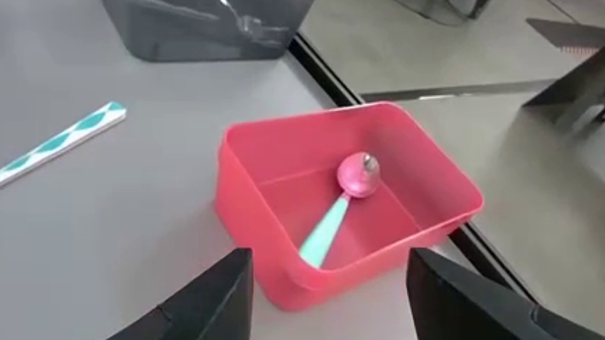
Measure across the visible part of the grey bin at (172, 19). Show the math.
Real size: about 20.5 cm
Opposite edges: (103, 0), (312, 0)
Size in pixels = 312 - 103 = 209 px
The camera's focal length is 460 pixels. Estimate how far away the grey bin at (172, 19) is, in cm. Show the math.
Distance = focal length * real size / size in pixels = 460 * 20.5 / 209 = 45.1 cm
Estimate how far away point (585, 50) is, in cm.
384.7
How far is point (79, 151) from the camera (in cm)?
34.1
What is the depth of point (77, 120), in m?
0.359
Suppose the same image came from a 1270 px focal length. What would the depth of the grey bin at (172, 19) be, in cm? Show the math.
Distance = focal length * real size / size in pixels = 1270 * 20.5 / 209 = 124.6 cm
